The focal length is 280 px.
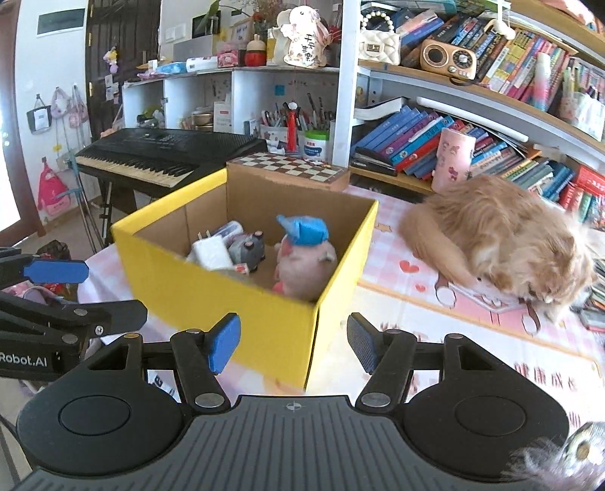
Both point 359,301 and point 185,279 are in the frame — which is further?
point 359,301

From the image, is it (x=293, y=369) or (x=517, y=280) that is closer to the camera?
(x=293, y=369)

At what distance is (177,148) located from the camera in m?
0.825

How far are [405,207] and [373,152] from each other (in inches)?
7.37

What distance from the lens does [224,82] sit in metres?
1.068

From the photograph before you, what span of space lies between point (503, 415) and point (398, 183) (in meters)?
0.703

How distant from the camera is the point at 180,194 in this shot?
13.39 inches

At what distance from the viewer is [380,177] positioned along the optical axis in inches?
26.95

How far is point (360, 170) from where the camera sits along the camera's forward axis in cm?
70.6

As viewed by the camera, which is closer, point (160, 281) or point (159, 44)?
point (160, 281)

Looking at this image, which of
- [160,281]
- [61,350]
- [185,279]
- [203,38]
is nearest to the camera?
[61,350]

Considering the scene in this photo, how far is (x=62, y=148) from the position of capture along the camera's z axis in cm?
167.2

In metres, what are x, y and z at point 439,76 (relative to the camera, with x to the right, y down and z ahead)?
(0.330, -0.390, 0.479)

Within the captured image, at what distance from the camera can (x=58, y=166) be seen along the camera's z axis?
5.522ft

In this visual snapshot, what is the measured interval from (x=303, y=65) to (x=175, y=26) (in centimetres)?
102.1

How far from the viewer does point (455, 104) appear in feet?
1.954

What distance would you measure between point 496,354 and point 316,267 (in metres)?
0.263

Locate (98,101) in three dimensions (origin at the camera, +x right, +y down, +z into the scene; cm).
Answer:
(-156.5, -121.0, 164.5)

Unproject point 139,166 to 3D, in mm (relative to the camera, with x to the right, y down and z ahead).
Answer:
(-473, -264, 758)

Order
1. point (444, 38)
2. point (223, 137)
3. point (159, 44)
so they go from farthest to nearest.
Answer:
point (159, 44)
point (223, 137)
point (444, 38)

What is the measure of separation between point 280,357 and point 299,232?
132 mm

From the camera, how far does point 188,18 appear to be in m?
0.967

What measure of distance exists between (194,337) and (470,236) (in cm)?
49.6
